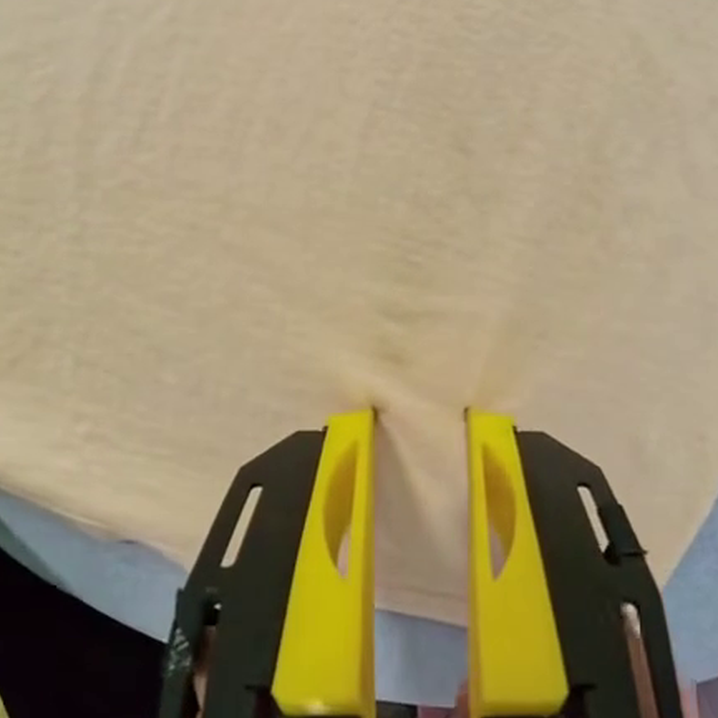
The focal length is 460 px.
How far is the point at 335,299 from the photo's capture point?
0.211 metres

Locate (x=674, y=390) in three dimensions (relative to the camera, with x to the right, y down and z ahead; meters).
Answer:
(0.159, 0.011, 0.198)

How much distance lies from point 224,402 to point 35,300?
0.428 ft

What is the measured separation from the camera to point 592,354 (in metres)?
0.200

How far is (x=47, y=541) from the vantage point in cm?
30.5

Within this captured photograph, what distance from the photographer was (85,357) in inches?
9.50

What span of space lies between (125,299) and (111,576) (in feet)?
0.724

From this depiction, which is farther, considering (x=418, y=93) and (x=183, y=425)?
(x=183, y=425)

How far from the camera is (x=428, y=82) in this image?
0.174 metres

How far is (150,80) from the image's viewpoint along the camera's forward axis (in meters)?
0.188

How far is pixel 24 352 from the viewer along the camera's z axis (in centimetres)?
24.7

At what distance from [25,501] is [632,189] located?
16.89 inches

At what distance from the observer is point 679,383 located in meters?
0.196

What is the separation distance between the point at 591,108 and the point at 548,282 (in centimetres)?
7.9

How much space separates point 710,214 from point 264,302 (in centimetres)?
21.1

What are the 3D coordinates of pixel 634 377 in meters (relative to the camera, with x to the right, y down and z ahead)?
(0.134, 0.005, 0.200)

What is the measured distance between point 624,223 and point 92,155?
252 mm

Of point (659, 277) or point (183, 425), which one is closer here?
point (659, 277)

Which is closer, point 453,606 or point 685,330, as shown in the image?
point 685,330

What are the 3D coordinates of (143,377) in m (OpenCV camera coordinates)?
(-0.118, 0.007, 0.240)

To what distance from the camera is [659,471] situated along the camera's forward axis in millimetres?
214
